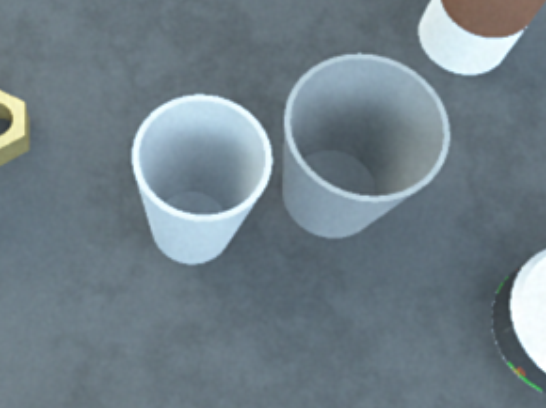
- Quick one: the cup at column 358, row 141 nearer the lens than the surface at column 23, row 367?
- no
- Report the depth value at the surface at column 287, row 68.
- ~53.9 cm
- Guess how far the surface at column 450, row 72 is from the lens.
- ~55.6 cm
- The surface at column 59, row 204 closer than 30 cm to the lens?
- no
- How far off is the surface at column 524, row 4 from whoever took this picture?
- ~49.1 cm
- In this picture, how far from the camera is the surface at column 228, row 143?
- ~43.8 cm
- Let me know the depth of the surface at column 76, row 200.
- ~48.1 cm
- How far do you reckon the cup at column 358, row 141 is from the surface at column 59, row 204?
- ~18.7 cm
